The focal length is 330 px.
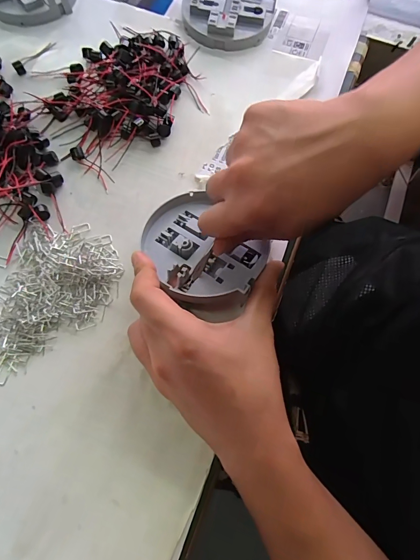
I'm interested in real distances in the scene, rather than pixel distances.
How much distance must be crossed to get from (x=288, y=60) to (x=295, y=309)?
11.29 inches

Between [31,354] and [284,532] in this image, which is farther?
[31,354]

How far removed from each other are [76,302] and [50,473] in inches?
4.95

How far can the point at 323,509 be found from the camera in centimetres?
23.1

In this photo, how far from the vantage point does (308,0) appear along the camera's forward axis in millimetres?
388

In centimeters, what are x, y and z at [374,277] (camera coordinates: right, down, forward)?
(18.9, -0.3, 37.9)

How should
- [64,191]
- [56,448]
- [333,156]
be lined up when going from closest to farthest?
[333,156], [56,448], [64,191]

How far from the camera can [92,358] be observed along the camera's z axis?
27.4 centimetres

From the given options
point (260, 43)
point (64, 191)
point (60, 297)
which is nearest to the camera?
point (60, 297)

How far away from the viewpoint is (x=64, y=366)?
10.73 inches

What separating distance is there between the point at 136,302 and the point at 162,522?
0.16 meters

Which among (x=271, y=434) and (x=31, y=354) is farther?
(x=31, y=354)

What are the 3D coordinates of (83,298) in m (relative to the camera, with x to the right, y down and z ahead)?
(-0.106, 0.015, 0.283)

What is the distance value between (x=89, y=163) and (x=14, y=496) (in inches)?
10.98

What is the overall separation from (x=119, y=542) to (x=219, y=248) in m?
0.22

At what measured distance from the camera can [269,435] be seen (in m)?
0.21

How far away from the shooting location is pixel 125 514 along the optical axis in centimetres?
24.3

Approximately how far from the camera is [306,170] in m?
0.20

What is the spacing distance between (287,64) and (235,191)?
0.25 m

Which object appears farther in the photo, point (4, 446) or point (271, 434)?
point (4, 446)

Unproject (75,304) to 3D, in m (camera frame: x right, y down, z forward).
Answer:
(-0.111, 0.020, 0.280)

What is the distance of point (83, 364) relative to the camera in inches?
10.72

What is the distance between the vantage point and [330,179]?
203 millimetres
